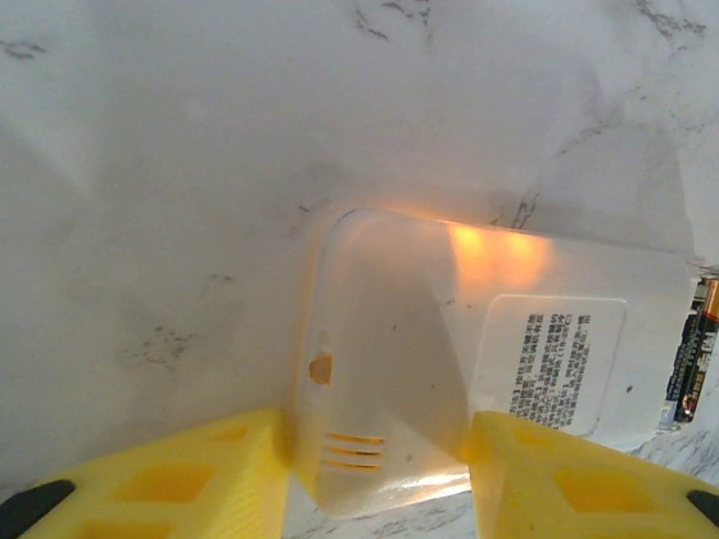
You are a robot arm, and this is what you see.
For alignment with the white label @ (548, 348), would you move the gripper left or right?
right
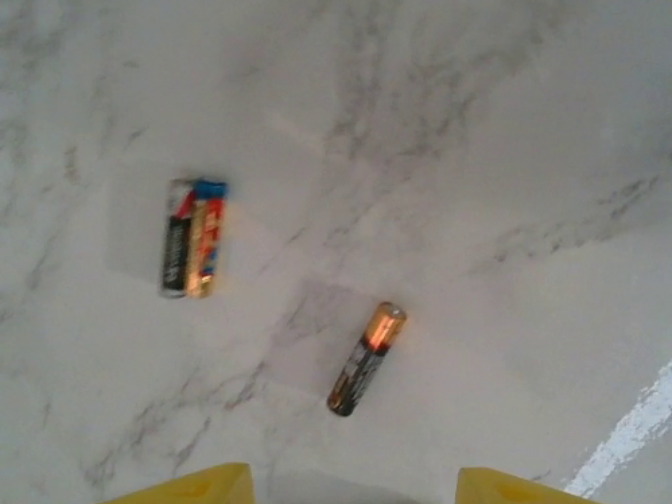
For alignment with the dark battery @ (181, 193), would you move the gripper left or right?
left
